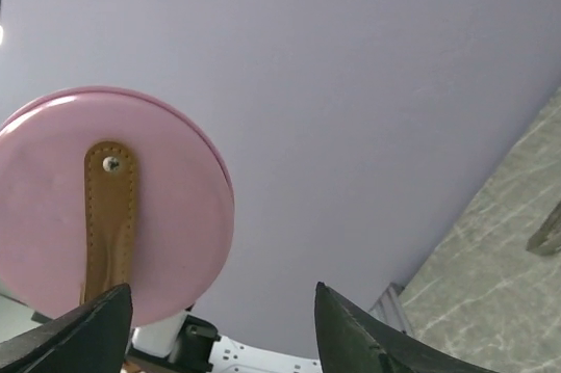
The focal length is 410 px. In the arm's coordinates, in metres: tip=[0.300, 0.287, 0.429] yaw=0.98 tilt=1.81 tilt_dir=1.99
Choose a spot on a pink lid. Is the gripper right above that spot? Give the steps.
Pink lid: pixel (27, 188)
Going straight down, the gripper lands: right of the image
Offset right in the image ≈ 0.003 m
Offset up in the image ≈ 0.012 m
Image right, in the arm's axes = (cos(yaw), sin(yaw)) = (cos(0.98), sin(0.98)) = (0.557, 0.830)
Image up, in the arm's axes = (-sin(yaw), cos(yaw)) = (-0.830, 0.557)
Move = offset right × image right + offset up × image up = 0.003 × (0.557, 0.830) + 0.012 × (-0.830, 0.557) = (-0.008, 0.009) m
Target = tip + move = (0.300, 0.287) + (-0.008, 0.009) = (0.292, 0.296) m
Distance to move = √((-0.008)² + 0.009²) = 0.012 m
Lined up (within 0.02 m)? 0.012 < 0.02, so yes
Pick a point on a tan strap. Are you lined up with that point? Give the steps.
Tan strap: pixel (110, 164)
Going straight down, the gripper lands: right of the image
Offset right in the image ≈ 0.025 m, after correcting for the viewing angle (in raw pixels, the point is left of the landing spot)
Offset up in the image ≈ 0.009 m
Image right, in the arm's axes = (cos(yaw), sin(yaw)) = (cos(0.98), sin(0.98)) = (0.557, 0.830)
Image up, in the arm's axes = (-sin(yaw), cos(yaw)) = (-0.830, 0.557)
Move = offset right × image right + offset up × image up = 0.025 × (0.557, 0.830) + 0.009 × (-0.830, 0.557) = (0.006, 0.026) m
Target = tip + move = (0.300, 0.287) + (0.006, 0.026) = (0.306, 0.313) m
Distance to move = √(0.006² + 0.026²) = 0.027 m
Lined up (within 0.02 m)? 0.027 ≥ 0.02, so no
